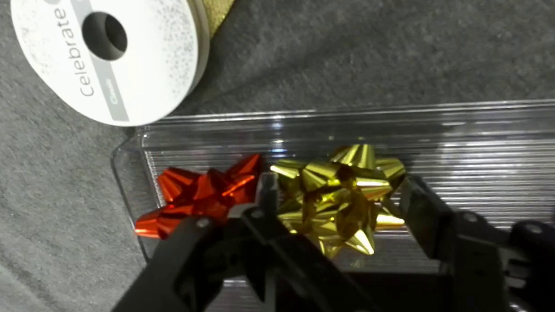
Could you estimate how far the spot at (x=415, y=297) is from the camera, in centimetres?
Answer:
Around 9 cm.
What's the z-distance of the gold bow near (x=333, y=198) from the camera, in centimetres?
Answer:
Its depth is about 15 cm.
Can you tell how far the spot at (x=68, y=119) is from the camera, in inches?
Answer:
It's 7 in away.
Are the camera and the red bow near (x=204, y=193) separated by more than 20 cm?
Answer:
no
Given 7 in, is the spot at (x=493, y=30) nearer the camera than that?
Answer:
yes
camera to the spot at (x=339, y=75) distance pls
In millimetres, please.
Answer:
The camera is 158 mm from the spot at (x=339, y=75).
